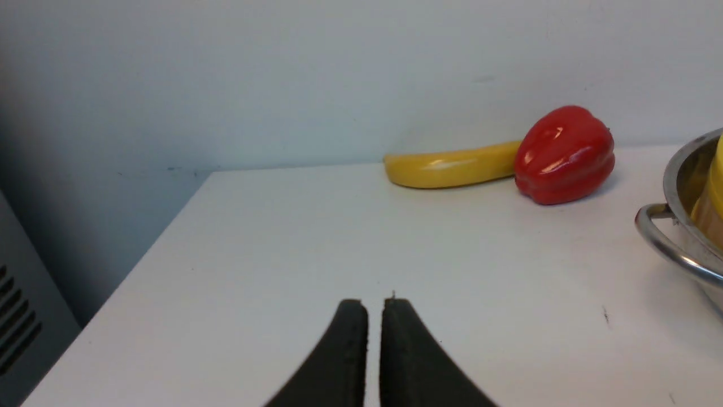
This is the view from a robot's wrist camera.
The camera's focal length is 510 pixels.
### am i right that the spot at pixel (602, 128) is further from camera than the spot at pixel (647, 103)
no

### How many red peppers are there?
One

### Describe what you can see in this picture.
A yellow, elongated item and a red bell pepper lie at the back of a white surface, with part of a metal container holding something yellow at the right edge and dark gripper tips at the bottom.

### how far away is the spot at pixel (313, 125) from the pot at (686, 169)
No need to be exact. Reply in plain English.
The spot at pixel (313, 125) lies at a distance from the pot at (686, 169) of about 37 centimetres.

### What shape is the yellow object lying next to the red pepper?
Long and rounded

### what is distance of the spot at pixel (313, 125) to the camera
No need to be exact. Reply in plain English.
From the lens, the spot at pixel (313, 125) is about 58 centimetres away.

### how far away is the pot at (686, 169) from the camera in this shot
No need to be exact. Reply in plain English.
The range from the camera to the pot at (686, 169) is 37 centimetres.

